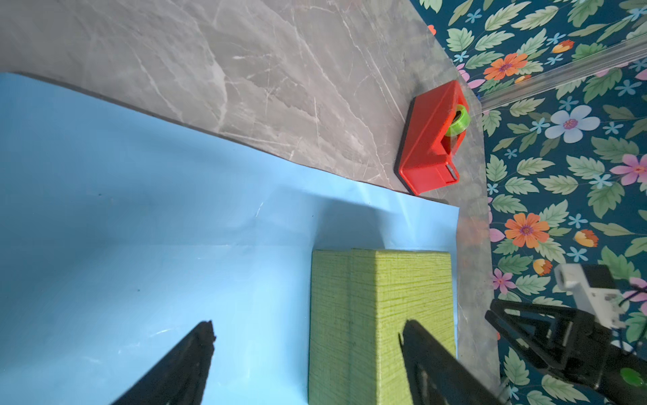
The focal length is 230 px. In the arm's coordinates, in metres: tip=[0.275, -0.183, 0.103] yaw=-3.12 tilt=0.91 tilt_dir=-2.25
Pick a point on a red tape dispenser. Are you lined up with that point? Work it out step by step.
Red tape dispenser: pixel (436, 123)
Spot straight below the gripper: (226, 299)
Offset right in the picture ~ 0.260 m
Offset up in the picture ~ 0.194 m
Picture right, in the arm's axes = (cos(yaw), sin(yaw)) = (cos(-3.12), sin(-3.12)) = (-1.000, -0.022)
Picture up, in the arm's axes = (-sin(yaw), cos(yaw)) = (0.022, -1.000)
Move = offset right * picture right + offset up * picture up = 0.260 * (-1.000, -0.022) + 0.194 * (0.022, -1.000) = (-0.256, -0.200) m
Target = tip + move = (0.275, -0.183) + (-0.256, -0.200) = (0.019, -0.383) m
Length of the move = sqrt((-0.256)**2 + (-0.200)**2) = 0.325 m
Lined up (within 0.02 m)? 0.325 >= 0.02, so no
